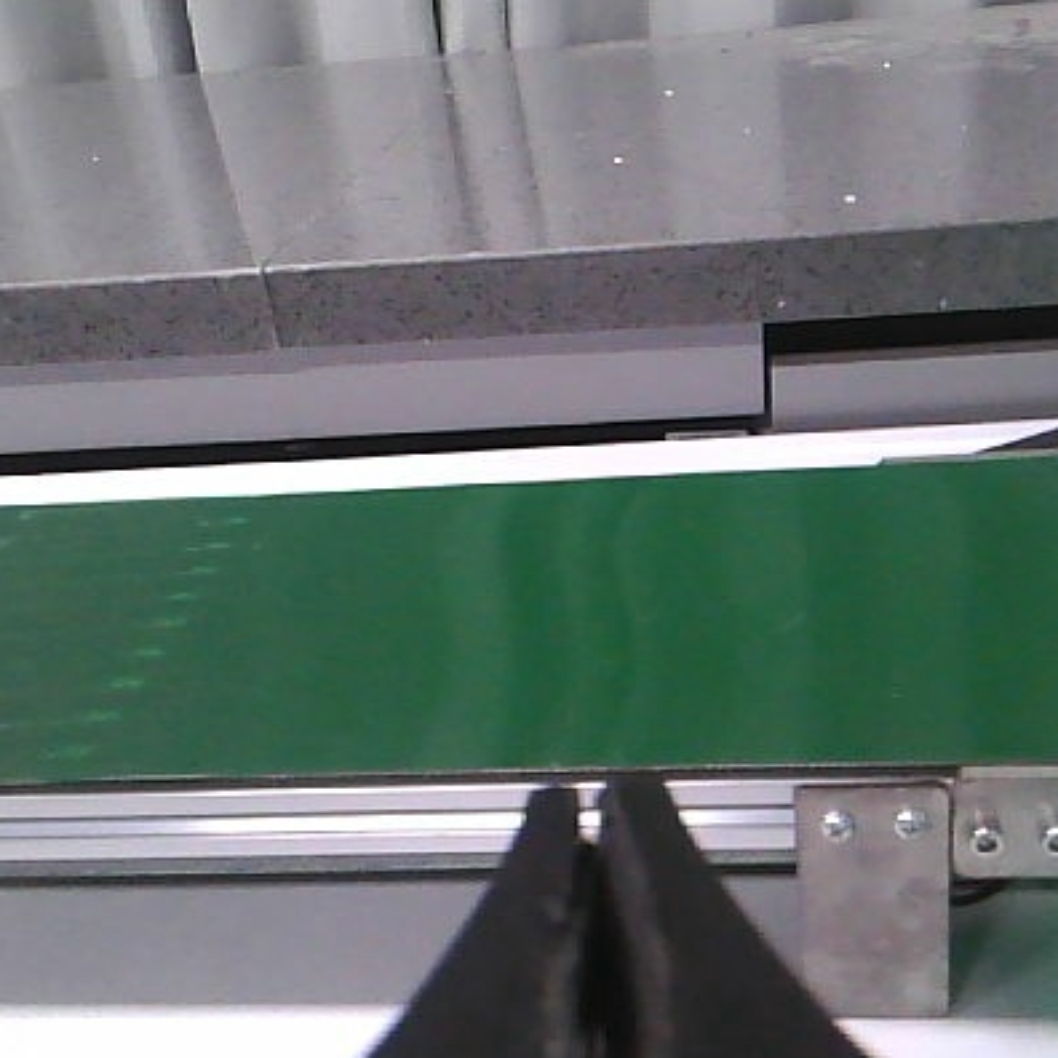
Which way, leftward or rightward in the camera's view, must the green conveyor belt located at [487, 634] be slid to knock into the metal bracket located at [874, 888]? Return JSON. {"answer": "rightward"}
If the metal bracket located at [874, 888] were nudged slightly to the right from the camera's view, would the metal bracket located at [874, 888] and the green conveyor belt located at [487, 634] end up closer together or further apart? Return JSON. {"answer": "further apart"}
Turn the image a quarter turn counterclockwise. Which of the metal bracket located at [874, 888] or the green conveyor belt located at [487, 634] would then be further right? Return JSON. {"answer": "the metal bracket"}
